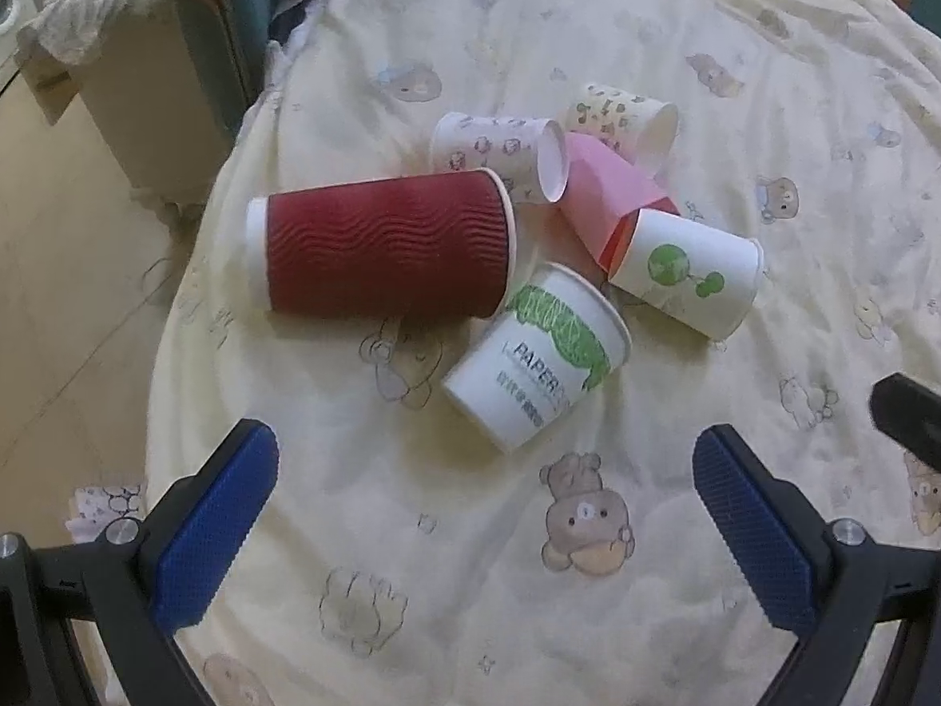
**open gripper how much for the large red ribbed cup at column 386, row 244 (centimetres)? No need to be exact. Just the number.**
7

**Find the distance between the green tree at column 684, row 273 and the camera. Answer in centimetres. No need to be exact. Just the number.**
27

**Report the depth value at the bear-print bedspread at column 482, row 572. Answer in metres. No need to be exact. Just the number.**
0.22

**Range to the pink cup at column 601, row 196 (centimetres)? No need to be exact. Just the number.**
30

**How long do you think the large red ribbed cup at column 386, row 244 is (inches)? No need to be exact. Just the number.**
5

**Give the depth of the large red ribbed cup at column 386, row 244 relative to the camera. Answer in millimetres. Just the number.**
230

